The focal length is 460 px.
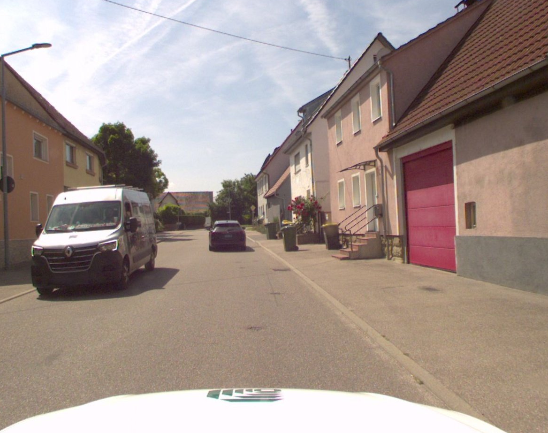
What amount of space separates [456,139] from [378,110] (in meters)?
5.08

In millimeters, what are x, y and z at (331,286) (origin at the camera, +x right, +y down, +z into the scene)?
(1167, 1496, 9895)

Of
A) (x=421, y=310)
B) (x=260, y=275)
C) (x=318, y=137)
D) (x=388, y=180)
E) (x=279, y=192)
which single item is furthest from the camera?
(x=279, y=192)

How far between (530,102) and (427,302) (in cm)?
378

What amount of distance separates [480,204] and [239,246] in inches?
518

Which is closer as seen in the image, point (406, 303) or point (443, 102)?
point (406, 303)

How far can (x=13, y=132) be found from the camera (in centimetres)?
1673

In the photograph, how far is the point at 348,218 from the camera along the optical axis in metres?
18.2

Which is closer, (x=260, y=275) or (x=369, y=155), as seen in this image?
(x=260, y=275)

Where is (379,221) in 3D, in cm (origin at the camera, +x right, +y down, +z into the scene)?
(329, 17, 1484)

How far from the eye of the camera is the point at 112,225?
10822mm

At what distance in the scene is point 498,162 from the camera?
898 cm

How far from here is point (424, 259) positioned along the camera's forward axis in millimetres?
12373

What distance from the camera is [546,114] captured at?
7754mm

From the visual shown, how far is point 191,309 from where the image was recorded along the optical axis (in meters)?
7.72

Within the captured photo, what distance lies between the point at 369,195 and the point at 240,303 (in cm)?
893

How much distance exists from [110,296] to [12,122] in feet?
37.3

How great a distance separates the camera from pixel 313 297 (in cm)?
891

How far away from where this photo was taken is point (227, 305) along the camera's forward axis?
26.2 ft

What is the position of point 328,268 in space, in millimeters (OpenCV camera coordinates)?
(1478, 1446, 13090)

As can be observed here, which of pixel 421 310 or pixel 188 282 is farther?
pixel 188 282

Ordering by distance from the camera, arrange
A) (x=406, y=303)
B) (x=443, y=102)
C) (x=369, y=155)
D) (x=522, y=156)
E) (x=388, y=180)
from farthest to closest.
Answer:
(x=369, y=155)
(x=388, y=180)
(x=443, y=102)
(x=522, y=156)
(x=406, y=303)

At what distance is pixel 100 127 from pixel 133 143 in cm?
298
